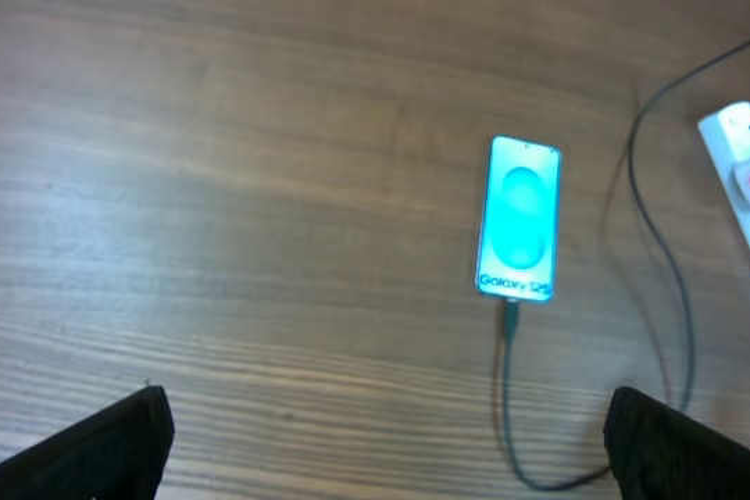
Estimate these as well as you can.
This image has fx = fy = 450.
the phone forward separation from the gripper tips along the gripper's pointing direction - 29.4 cm
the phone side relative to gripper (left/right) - right
